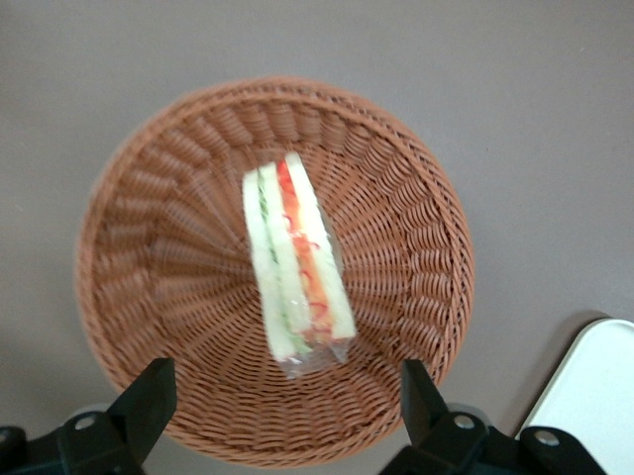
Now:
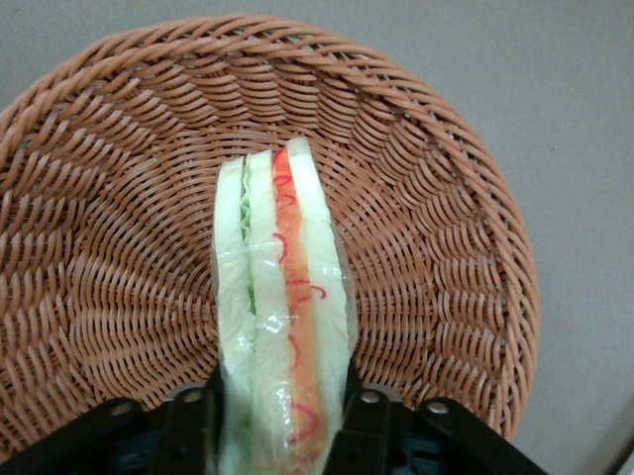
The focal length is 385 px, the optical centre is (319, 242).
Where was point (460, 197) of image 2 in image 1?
[417, 185]
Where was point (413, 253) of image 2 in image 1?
[392, 227]
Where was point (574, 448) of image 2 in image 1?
[516, 364]
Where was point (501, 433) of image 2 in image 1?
[454, 343]
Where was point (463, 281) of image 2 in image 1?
[425, 243]
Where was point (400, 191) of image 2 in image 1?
[380, 184]
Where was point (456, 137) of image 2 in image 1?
[411, 146]
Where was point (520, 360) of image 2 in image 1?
[464, 292]
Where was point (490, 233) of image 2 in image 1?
[438, 207]
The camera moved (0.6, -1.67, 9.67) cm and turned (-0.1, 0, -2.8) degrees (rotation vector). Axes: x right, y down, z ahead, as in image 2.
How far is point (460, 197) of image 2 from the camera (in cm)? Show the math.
In image 1: (417, 185)
Lens distortion: small
Corrected for the turn = (417, 185) rotated by (0.1, 0, 2.8) degrees = (420, 189)
Shift in x = 420 - 460 = -40 px
Pixels from centre = 420 - 319 = 101 px
Depth = (focal length · move right - pixels from centre · move ahead) / shift = (385 · 0.6 - 101 · 9.67) / (-40) = (231 - 976.67) / (-40) = -745.67 / (-40) = 18.6 cm
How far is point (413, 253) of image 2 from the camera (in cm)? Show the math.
In image 1: (392, 227)
Lens distortion: small
Corrected for the turn = (392, 227) rotated by (0.1, 0, 2.8) degrees = (393, 230)
Shift in y = 230 - 253 = -23 px
Pixels from centre = 230 - 242 = -12 px
Depth = (focal length · move down - pixels from centre · move ahead) / shift = (385 · (-1.67) - (-12) · 9.67) / (-23) = (-642.95 - (-116.04)) / (-23) = -526.91 / (-23) = 22.9 cm
